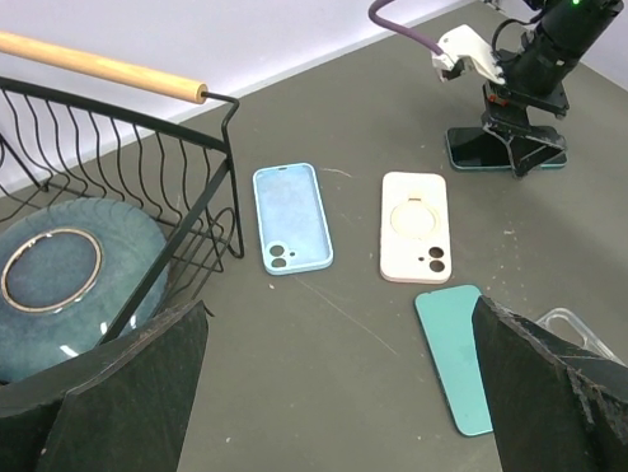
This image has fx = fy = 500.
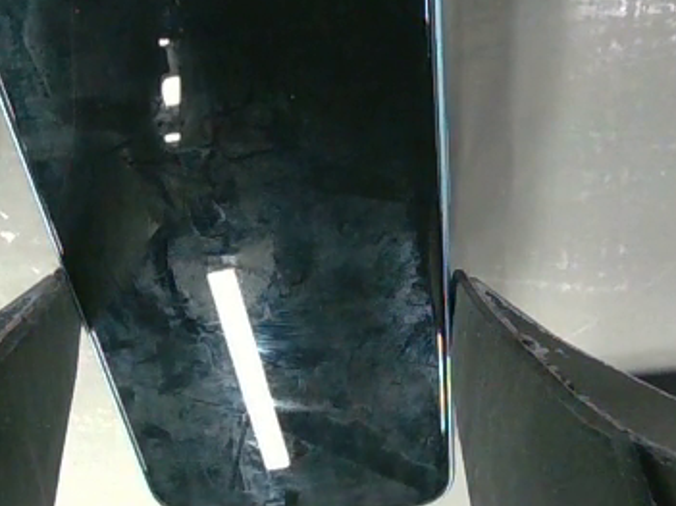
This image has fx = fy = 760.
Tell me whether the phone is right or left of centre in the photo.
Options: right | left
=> left
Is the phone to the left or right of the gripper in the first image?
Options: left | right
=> right
